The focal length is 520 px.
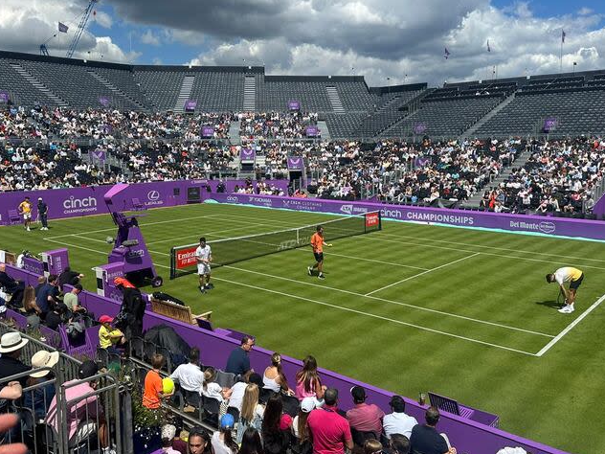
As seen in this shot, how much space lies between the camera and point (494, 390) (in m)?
11.7

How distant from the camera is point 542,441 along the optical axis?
31.5ft

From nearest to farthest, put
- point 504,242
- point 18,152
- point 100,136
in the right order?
1. point 504,242
2. point 18,152
3. point 100,136

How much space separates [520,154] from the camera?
163 feet

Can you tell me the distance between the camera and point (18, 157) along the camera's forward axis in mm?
46839

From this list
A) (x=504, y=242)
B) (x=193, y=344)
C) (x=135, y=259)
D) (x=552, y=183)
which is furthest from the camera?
(x=552, y=183)

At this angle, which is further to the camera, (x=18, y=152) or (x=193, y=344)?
(x=18, y=152)

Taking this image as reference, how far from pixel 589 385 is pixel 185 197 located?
139 ft

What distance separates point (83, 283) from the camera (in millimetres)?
20908

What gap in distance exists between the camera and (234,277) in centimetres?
2192

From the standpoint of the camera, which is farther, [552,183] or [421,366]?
[552,183]

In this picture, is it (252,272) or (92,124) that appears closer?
(252,272)

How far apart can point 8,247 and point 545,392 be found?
88.6 feet

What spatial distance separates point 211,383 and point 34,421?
3.89 metres

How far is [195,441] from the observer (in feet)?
21.2

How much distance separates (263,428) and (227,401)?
1389 mm

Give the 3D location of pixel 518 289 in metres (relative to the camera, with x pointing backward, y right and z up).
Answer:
(-19.35, 8.02, -2.33)

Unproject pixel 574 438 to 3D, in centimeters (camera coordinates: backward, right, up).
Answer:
(-968, 507, -393)

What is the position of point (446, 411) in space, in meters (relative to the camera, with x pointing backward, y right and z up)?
(-9.02, 2.49, -3.18)

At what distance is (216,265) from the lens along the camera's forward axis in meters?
24.0

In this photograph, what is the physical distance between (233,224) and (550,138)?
33.7 meters

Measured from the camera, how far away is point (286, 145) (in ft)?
222

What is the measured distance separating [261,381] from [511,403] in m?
5.39
